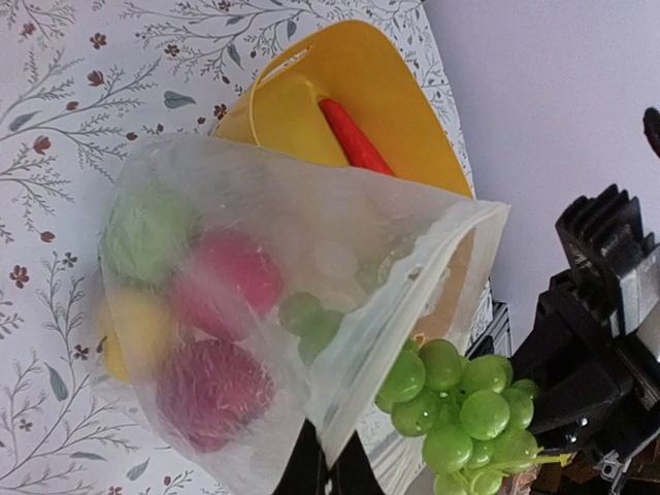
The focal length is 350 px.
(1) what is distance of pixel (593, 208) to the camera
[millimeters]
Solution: 89 millimeters
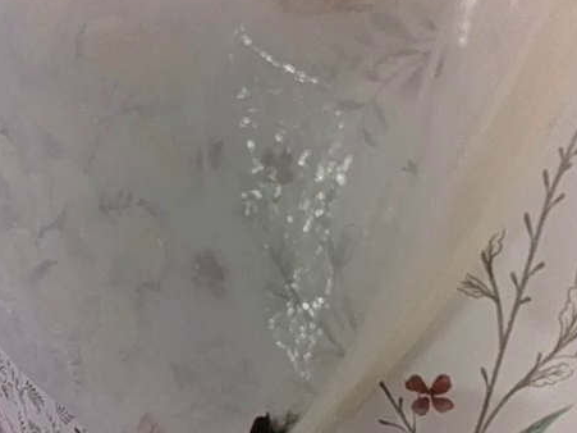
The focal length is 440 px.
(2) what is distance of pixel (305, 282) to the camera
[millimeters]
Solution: 123 millimeters
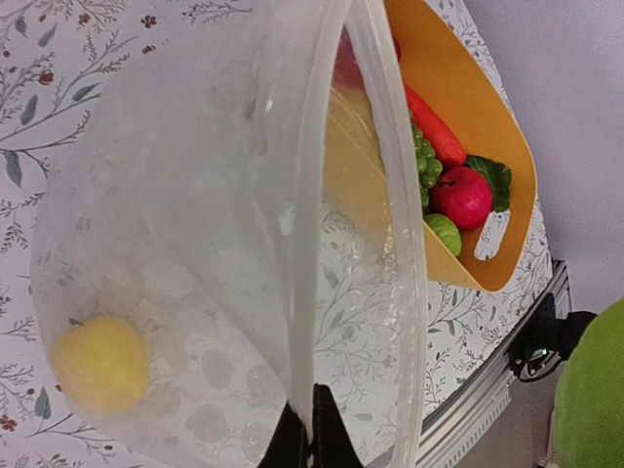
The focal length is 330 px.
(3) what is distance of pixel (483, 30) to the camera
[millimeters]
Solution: 551 millimeters
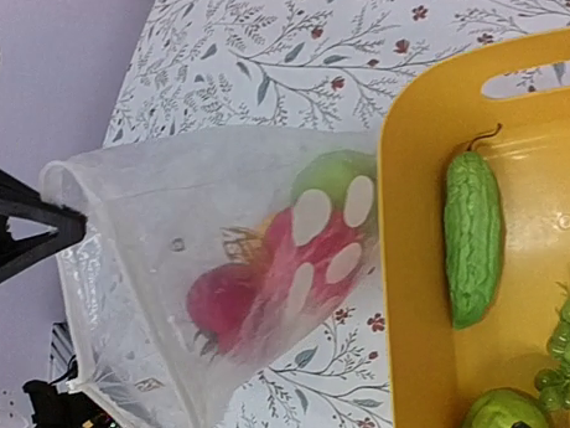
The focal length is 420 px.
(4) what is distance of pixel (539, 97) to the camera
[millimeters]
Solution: 242 millimeters
